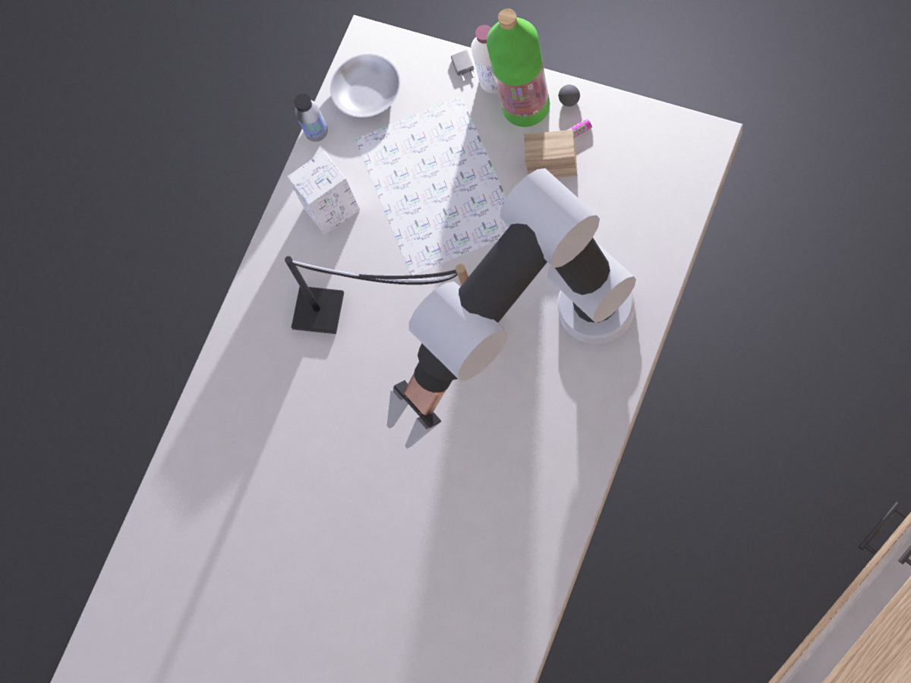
- distance the plug at pixel (462, 64) and the bowl at pixel (365, 85)
Report lengths in meters.
- 0.2 m
- How far away does the bottle at pixel (518, 70) sit from the point where this was shot?
A) 8.0 m B) 4.8 m C) 13.1 m D) 2.9 m
- D
